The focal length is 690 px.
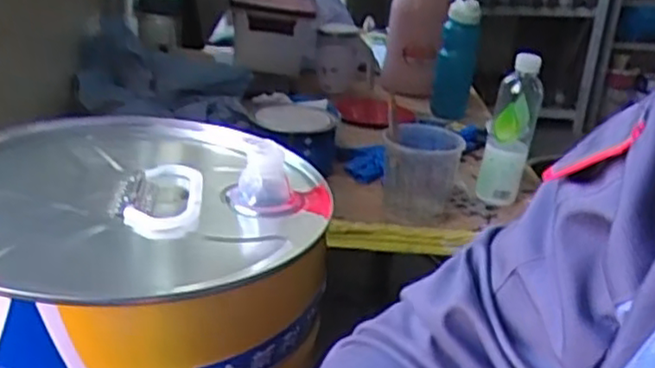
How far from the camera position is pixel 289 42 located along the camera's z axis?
1.517 metres

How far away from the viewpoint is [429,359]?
0.322m

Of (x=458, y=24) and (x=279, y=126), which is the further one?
(x=458, y=24)

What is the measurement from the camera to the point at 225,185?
0.474 meters

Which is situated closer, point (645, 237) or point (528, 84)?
point (645, 237)

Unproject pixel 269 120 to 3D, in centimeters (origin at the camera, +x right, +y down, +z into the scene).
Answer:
(-9.2, -10.0, 108.9)

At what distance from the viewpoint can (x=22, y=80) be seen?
1.008m

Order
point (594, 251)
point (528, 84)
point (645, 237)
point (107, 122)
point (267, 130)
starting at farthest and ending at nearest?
point (267, 130) > point (528, 84) > point (107, 122) > point (594, 251) > point (645, 237)

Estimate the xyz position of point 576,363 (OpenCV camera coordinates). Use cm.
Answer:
(10.1, 7.3, 28.1)

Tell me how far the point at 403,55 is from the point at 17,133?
39.72 inches

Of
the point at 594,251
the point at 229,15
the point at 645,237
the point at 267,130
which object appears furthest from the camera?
the point at 229,15

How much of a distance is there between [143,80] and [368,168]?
1.439ft

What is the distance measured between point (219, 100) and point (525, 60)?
0.505m

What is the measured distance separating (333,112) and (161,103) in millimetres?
282

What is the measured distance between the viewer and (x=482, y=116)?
1.318 meters

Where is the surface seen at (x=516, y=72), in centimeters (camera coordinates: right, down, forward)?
(24.5, -14.5, 89.7)

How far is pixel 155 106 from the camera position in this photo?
3.499 feet

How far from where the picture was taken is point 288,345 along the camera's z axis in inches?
15.59

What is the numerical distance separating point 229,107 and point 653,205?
93.3 centimetres

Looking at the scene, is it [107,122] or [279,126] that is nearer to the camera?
[107,122]

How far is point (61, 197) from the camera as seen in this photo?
42.9 centimetres

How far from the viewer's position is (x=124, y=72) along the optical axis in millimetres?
1187

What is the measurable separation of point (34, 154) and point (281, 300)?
0.688ft
